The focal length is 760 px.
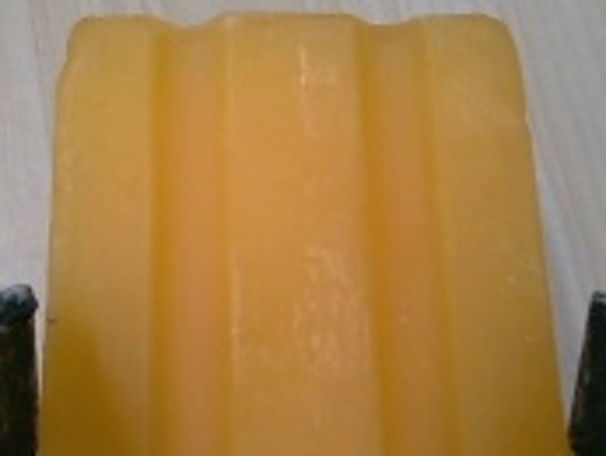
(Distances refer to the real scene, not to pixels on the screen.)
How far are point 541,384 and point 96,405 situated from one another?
5.6cm

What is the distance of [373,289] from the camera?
11.4 cm

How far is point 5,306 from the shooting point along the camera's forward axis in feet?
0.284

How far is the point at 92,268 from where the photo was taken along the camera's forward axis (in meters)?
0.112

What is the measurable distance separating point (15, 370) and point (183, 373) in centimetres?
2.9

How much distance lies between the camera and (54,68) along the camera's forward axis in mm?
208

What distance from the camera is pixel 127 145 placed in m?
0.118

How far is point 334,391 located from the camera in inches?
4.26

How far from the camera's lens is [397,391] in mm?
109

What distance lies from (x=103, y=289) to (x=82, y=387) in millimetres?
19

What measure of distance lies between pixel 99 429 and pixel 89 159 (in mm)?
43

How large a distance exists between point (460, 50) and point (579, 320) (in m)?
0.100

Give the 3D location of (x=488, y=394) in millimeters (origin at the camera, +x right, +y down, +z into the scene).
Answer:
(26, 24, 109)

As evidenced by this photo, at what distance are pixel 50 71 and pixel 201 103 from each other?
104mm

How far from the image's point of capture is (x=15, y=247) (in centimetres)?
19.1

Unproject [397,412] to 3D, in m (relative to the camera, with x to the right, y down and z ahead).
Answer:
(0.013, 0.026, 0.108)

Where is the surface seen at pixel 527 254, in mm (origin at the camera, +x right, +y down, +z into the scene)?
(33, 4, 116)

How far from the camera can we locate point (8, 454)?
0.268 feet
